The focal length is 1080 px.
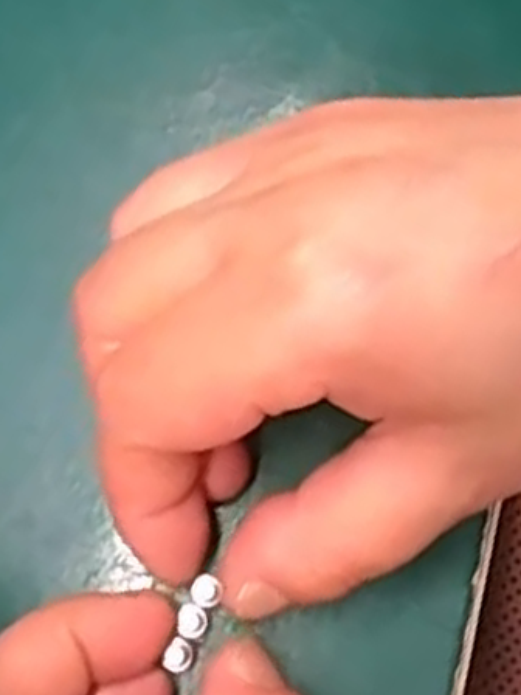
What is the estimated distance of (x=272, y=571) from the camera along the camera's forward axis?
0.660 feet

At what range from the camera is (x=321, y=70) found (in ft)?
0.808

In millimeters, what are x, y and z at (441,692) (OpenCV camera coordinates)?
(34, 65, 214)

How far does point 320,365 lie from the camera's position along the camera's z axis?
17.2cm

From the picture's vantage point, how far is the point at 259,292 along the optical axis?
0.565ft

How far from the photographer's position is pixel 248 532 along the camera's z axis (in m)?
0.204

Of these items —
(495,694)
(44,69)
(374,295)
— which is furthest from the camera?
(495,694)

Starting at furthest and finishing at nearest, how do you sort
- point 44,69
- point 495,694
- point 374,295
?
point 495,694
point 44,69
point 374,295

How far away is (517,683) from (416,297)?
28.5 centimetres

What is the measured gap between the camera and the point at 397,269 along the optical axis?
0.167m

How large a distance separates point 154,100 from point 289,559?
11.0 cm

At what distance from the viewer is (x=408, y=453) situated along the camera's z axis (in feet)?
0.620

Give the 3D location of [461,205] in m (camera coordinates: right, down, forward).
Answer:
(0.032, -0.023, 0.173)

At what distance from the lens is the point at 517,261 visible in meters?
0.169

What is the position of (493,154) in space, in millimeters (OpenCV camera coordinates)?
(39, -33, 181)

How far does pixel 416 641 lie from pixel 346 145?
0.098 meters

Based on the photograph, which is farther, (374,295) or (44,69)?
(44,69)

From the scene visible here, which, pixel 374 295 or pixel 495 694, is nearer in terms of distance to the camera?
pixel 374 295

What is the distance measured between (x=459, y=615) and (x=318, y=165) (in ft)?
0.312

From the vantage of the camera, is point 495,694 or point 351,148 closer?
point 351,148

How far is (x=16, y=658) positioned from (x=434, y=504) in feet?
0.250

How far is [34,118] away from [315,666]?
0.435ft

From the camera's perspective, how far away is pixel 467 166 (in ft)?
0.586
